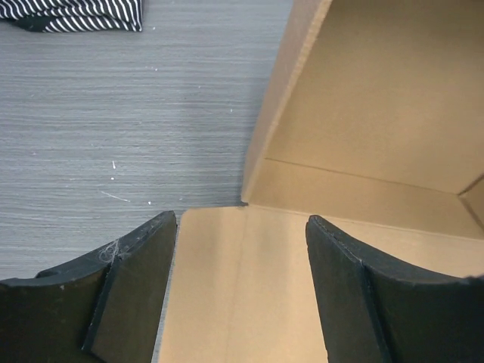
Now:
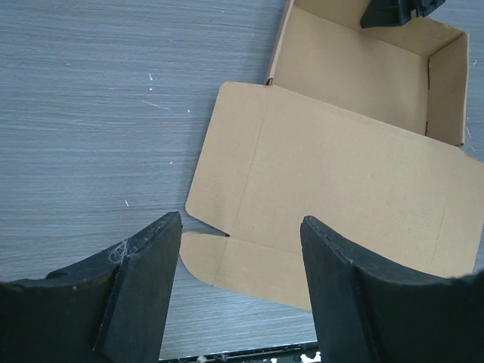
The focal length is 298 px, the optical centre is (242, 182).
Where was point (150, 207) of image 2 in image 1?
hidden
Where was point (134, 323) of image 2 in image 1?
on the gripper
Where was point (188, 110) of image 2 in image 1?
[149, 202]
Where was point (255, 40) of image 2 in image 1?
[232, 117]
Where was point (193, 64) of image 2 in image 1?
[161, 148]
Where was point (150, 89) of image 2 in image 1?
[112, 179]
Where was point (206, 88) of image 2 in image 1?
[172, 176]
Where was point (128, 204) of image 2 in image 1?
hidden
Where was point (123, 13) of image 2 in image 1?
[95, 96]
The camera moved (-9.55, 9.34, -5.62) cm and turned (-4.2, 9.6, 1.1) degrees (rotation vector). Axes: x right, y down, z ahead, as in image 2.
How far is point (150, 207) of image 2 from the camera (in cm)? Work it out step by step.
Same point in image 1: hidden, so can't triangulate
Estimated depth ≈ 34.3 cm
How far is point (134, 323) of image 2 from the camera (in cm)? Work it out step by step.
Same point in image 1: it moves with the camera, so can't triangulate
Estimated depth ≈ 8.8 cm
